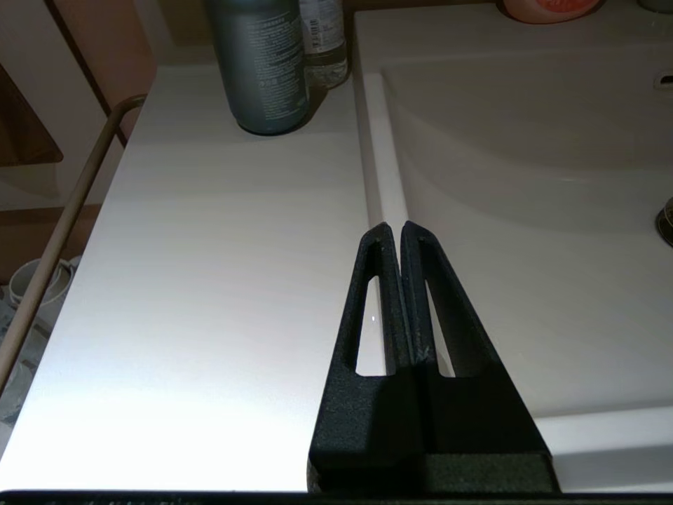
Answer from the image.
Depth reading at pixel x=477, y=254? 34.1 centimetres.
Depth reading at pixel x=440, y=161? 39.3 centimetres.
Depth reading at pixel x=533, y=309? 30.5 centimetres.
Depth reading at pixel x=295, y=428? 25.2 centimetres.
